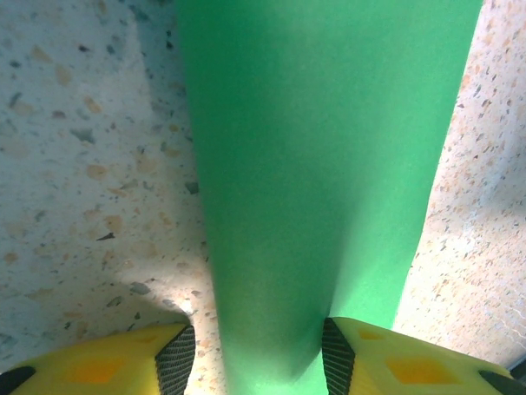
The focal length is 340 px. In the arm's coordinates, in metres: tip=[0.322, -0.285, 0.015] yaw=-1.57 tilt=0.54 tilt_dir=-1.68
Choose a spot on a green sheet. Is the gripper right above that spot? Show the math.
Green sheet: at (286, 95)
Where the gripper would land: (253, 332)
Error right in the picture ≈ 0.005 m
Error up in the picture ≈ 0.063 m
Picture right, in the arm's axes = (cos(yaw), sin(yaw)) = (cos(-1.57), sin(-1.57)) = (0.001, -1.000)
Picture up, in the arm's axes = (-sin(yaw), cos(yaw)) = (1.000, 0.001)
Move = error right · picture right + error up · picture up = 0.005 · (0.001, -1.000) + 0.063 · (1.000, 0.001) = (0.063, -0.005) m
Target = tip + move = (0.322, -0.285) + (0.063, -0.005) = (0.385, -0.290) m
Length of the move = √(0.063² + (-0.005)²) = 0.063 m
Lined up (within 0.02 m)? 0.063 ≥ 0.02, so no
